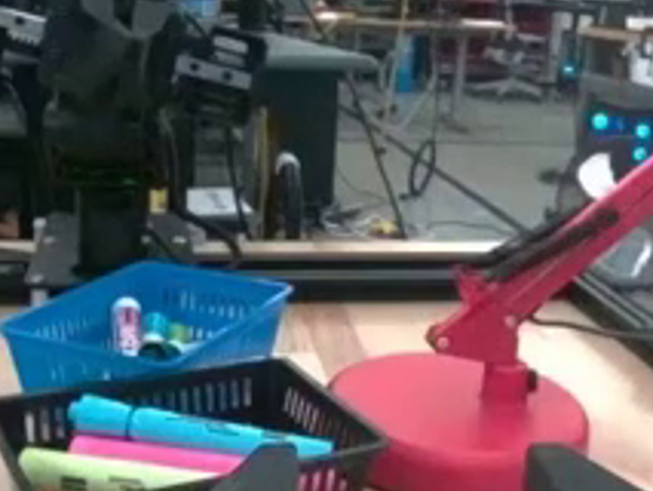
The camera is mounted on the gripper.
Q1. distance camera the spot at pixel (596, 38)
In inches, please.
A1. Approximately 176.1 in.

Q2. So how far away from us is the spot at pixel (507, 29) in this picture? In inches, please.
A2. Estimated at 170.1 in.

Q3. Camera-to-spot at pixel (191, 23) range? In inches, please.
A3. I'd say 23.3 in.

Q4. What's the z-distance of the spot at pixel (412, 13) from the camera? In inches, please.
A4. Estimated at 170.6 in.

Q5. Roughly how far is the spot at pixel (397, 461) from the spot at pixel (412, 13) in the actual scene? In inches, please.
A5. The distance is about 158.1 in.

